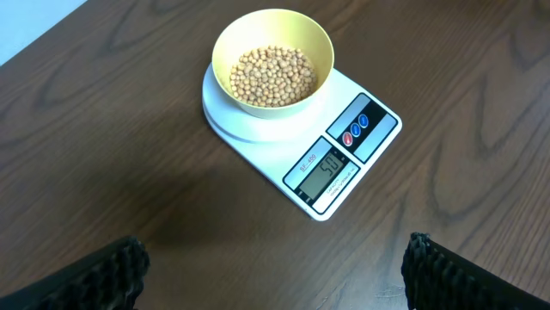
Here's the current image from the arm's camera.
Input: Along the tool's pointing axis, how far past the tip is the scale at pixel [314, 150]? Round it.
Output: 20 cm
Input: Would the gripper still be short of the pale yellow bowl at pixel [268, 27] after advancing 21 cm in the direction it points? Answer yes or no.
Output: yes
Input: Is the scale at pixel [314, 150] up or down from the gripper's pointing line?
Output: down
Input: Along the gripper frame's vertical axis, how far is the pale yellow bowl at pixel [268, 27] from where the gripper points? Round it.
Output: up by 6 cm
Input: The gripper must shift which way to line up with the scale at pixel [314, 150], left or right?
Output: right
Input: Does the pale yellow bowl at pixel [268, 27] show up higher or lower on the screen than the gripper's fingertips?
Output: higher
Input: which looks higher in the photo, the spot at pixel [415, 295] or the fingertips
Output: the fingertips
